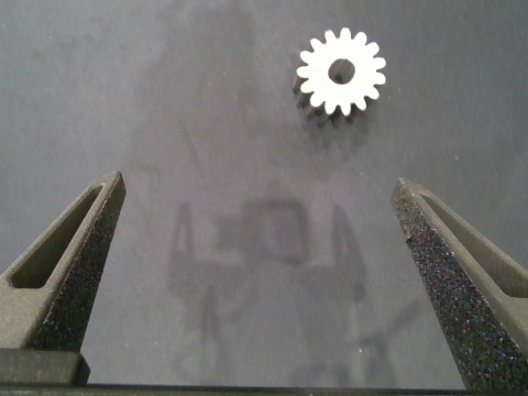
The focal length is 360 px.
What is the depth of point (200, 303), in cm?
24.5
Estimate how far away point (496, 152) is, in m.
0.229
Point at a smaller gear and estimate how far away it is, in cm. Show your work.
Position in the image: (340, 76)
Opposite edges: (325, 39), (351, 107)
Span in the image = sqrt((351 - 325)^2 + (107 - 39)^2) = 73 px
Actual span ≈ 4.2 cm
Depth = focal length * actual span / span in the image = 360 * 4.2 / 73 = 20.7 cm
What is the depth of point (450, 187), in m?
0.231
